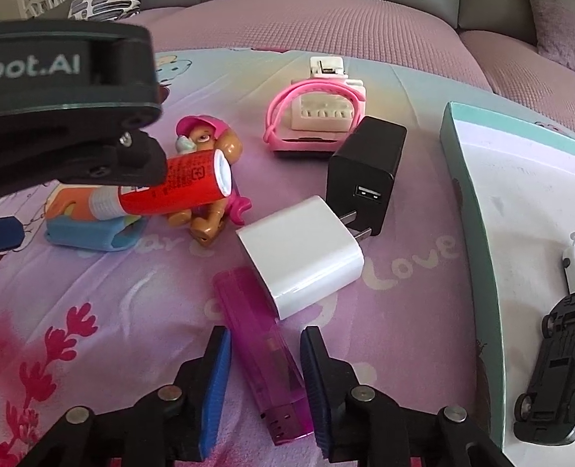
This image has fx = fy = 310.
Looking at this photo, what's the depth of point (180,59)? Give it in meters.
Roughly 0.321 meters.
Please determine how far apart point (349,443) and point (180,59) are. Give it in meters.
Straight line: 0.399 meters.
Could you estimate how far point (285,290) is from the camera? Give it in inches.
I'd say 4.7 inches.
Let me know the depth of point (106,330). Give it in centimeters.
Maybe 12.4 centimeters.
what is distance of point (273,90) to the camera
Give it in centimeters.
24.5 centimeters, roughly.
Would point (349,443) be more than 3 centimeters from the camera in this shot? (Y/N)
Y.
